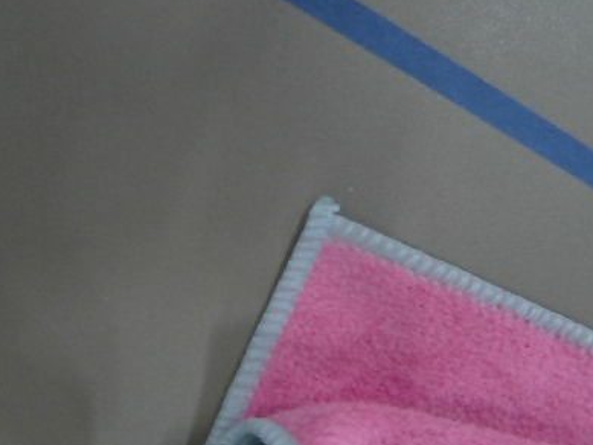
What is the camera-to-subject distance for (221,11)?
0.178 metres

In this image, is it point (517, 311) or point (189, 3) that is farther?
point (517, 311)

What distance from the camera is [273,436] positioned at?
16.2 centimetres

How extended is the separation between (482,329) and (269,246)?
6.8 centimetres

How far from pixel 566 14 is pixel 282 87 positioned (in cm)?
9.1

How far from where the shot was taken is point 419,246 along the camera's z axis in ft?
0.654

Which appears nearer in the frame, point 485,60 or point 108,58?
point 108,58

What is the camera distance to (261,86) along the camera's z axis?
0.599ft

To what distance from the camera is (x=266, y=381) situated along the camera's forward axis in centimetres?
18.7

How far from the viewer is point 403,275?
0.197 metres

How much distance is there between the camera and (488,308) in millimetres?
205

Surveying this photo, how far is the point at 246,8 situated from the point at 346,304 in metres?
0.082

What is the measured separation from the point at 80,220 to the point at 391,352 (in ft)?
0.295

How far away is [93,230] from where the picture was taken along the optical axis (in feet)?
0.570

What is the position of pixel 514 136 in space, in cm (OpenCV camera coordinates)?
(6.4, -2.5, 20.5)

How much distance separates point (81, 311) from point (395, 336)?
0.083m

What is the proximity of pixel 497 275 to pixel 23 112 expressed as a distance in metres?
0.136

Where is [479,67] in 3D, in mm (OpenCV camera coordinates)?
(53, -44, 200)

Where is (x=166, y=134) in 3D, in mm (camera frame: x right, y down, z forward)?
(-32, -22, 177)

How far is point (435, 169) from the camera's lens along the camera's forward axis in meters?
0.199

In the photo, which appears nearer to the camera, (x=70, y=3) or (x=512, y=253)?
(x=70, y=3)
